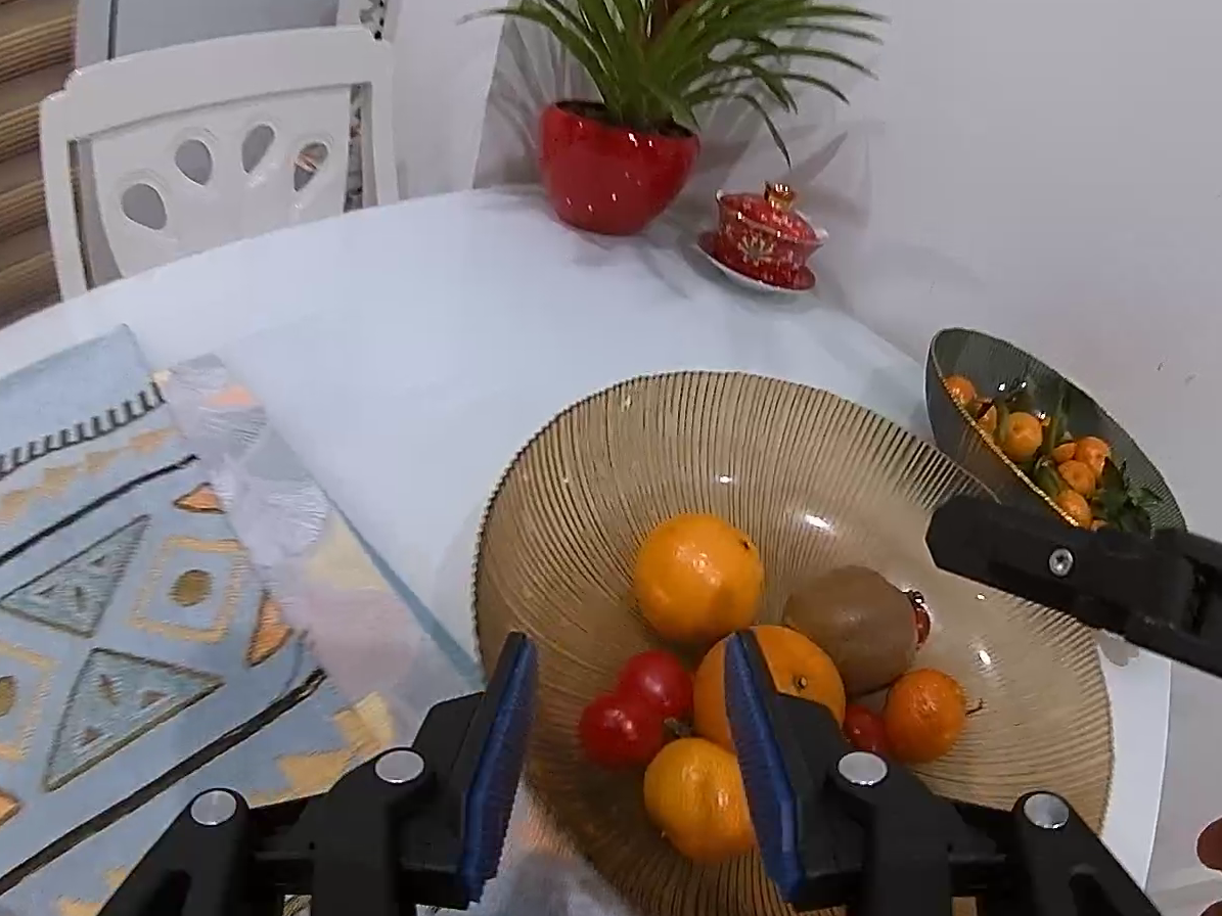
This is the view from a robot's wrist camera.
In the OpenGL convention, where the camera looks down the negative z axis, which object has the more negative z value, the small red tomato at 624,732 or the red potted plant? the red potted plant
Would a student be correct in claiming the camera is closer to the red potted plant than to the small red tomato at 624,732? no
In a horizontally flipped, selfie-style version of this photo, is the fruit bowl at 811,473 on the right or left? left
